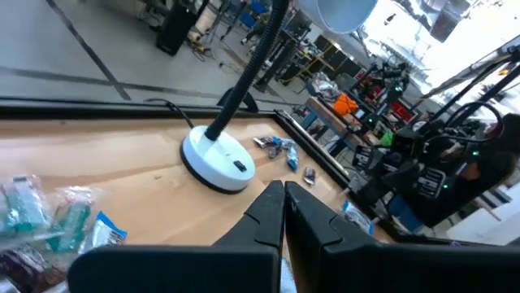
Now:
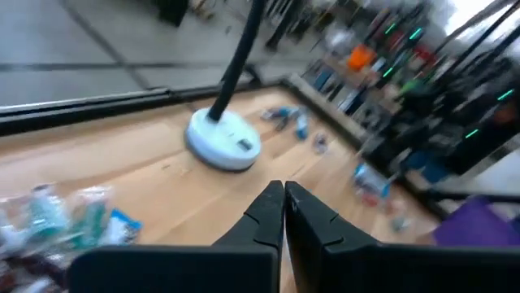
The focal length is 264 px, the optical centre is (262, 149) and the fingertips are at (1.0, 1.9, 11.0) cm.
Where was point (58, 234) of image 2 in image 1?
[33, 232]
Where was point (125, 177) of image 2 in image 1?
[114, 181]
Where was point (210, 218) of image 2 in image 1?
[200, 236]
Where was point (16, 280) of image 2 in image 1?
out of view
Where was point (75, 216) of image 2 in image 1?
[57, 214]
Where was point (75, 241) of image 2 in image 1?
[51, 242]
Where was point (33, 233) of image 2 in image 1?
[4, 227]
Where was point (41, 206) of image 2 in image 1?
[20, 199]
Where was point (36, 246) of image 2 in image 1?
[4, 242]
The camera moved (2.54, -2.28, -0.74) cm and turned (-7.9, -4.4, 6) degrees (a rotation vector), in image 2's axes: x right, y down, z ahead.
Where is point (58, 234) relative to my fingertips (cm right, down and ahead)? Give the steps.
Match in image 1: (33, 232)
Lens distortion: small
With the camera's turn undone = (33, 232) rotated by (7.9, 4.4, -6) degrees = (81, 210)
Parallax in y = 210 − 234 = -24 px
Pixels from centre = 210 − 149 = 61 px
Depth = (focal length × move down − pixels from centre × move ahead) / parallax = (264 × (-2.28) − 61 × (-0.74)) / (-24) = (-601.92 − (-45.14)) / (-24) = -556.78 / (-24) = 23.2 cm
Right of the camera ≈ -18.2 cm
Down from the camera ≈ 7.6 cm
From the fingertips = (right, down, depth) − fingertips = (-18.2, 7.6, 23.2) − (1.0, 1.9, 11.0) = (-19.2, 5.7, 12.2) cm
If I closed now, would that point be between the fingertips? no
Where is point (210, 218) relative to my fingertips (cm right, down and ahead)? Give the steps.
Match in image 1: (200, 236)
Lens distortion: small
With the camera's turn undone = (200, 236) rotated by (7.9, 4.4, -6) degrees = (230, 201)
Parallax in x = 230 − 210 = 20 px
Pixels from centre = 230 − 262 = -32 px
Depth = (focal length × move right − pixels from centre × move ahead) / parallax = (264 × 2.54 − (-32) × (-0.74)) / 20 = (670.56 − 23.68) / 20 = 646.88 / 20 = 32.3 cm
Right of the camera = (x − centre x) × depth / focal length = (210 − 262) × 32.3 / 264 = -6.4 cm
Down from the camera = (y − centre y) × depth / focal length = (218 − 149) × 32.3 / 264 = 8.4 cm
From the fingertips = (right, down, depth) − fingertips = (-6.4, 8.4, 32.3) − (1.0, 1.9, 11.0) = (-7.4, 6.5, 21.3) cm
If I closed now, would that point be between the fingertips? no
